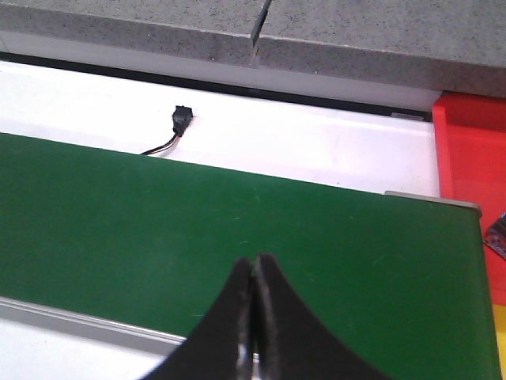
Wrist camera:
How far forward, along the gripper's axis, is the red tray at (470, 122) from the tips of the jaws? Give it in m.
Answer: Approximately 0.366 meters.
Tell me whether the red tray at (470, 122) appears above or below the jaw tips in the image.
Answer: Above.
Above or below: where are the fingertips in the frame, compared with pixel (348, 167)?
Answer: Below.
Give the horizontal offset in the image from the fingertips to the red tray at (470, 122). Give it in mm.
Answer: 255 millimeters to the right.
